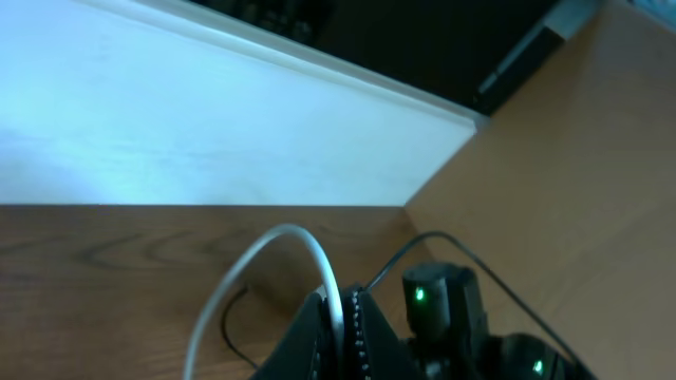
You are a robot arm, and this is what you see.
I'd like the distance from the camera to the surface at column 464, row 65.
The camera is 0.89 metres from the surface at column 464, row 65.
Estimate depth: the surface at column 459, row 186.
Depth: 1.03 metres.
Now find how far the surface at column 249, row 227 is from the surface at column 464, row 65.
I get 0.67 metres.
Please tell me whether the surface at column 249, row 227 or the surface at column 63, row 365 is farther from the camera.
I think the surface at column 249, row 227.
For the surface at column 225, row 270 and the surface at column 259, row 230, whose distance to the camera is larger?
The surface at column 259, row 230, it's more distant.
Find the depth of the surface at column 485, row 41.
It's 0.86 metres away.
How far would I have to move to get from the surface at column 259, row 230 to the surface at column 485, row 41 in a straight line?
Approximately 0.72 metres.
